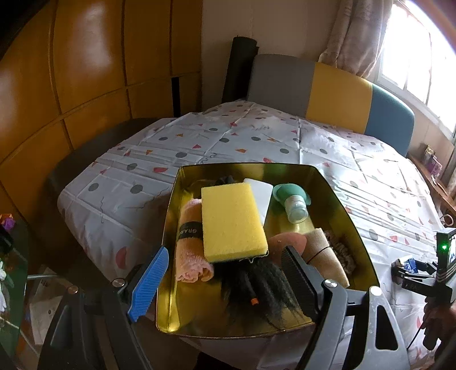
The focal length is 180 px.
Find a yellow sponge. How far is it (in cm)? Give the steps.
Location: (230, 219)
Edge pixels: (202, 226), (260, 217)
Size in the image = √((260 − 202)² + (226 − 217)²) = 59 px
True size ≈ 6.8 cm
Depth = focal length × true size ÷ size in the image = 180 × 6.8 ÷ 59 = 20.7 cm
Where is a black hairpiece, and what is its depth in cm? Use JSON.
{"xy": [256, 296], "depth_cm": 15.9}
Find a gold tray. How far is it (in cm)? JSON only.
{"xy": [242, 168], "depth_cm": 32.9}
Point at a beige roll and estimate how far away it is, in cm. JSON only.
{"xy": [325, 256], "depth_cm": 19.9}
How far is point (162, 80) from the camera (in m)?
0.879
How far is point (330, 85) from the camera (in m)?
0.695
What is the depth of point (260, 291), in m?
0.161
